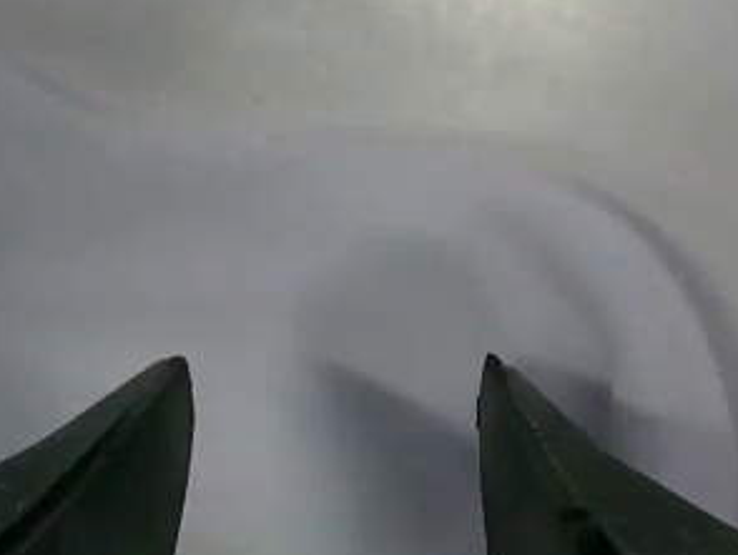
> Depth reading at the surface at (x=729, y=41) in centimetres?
14.1 centimetres.
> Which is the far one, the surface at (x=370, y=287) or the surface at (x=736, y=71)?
The surface at (x=370, y=287).
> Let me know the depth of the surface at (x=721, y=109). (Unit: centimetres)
14.3 centimetres.
